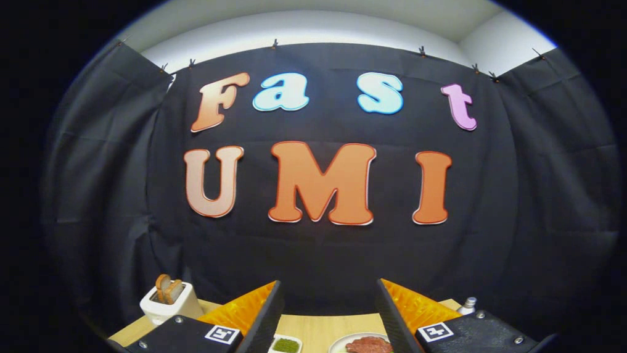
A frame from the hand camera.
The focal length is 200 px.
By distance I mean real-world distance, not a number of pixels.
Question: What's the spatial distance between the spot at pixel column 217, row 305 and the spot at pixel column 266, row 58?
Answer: Around 123.4 centimeters

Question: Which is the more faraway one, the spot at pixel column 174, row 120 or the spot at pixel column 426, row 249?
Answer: The spot at pixel column 174, row 120

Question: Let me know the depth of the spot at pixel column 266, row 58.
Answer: Around 79.0 centimeters

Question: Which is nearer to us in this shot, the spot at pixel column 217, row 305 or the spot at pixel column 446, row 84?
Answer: The spot at pixel column 217, row 305

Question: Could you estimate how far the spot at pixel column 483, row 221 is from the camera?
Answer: Around 60.8 centimeters

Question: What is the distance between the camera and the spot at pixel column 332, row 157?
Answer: Around 68.6 centimeters

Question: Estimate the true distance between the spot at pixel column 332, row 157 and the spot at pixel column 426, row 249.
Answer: Around 52.5 centimeters

